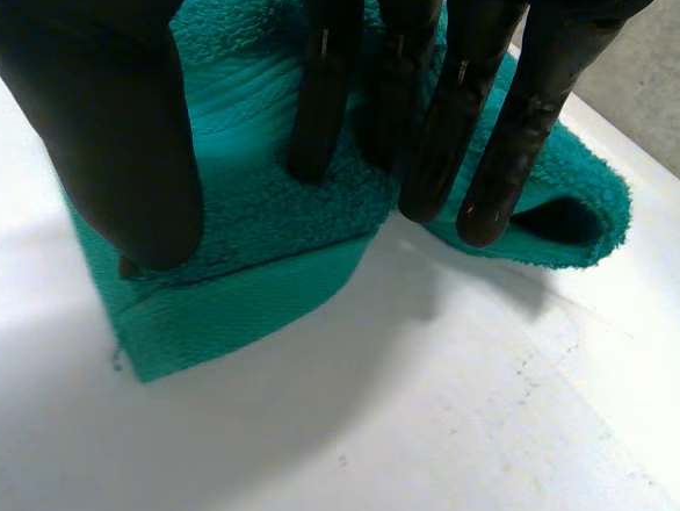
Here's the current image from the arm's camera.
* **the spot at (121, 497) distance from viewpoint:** 3.7 inches
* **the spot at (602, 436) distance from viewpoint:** 6.2 inches
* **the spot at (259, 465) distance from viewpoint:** 4.0 inches
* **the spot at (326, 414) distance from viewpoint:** 4.6 inches
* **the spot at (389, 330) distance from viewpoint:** 5.7 inches
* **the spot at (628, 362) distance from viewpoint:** 7.8 inches
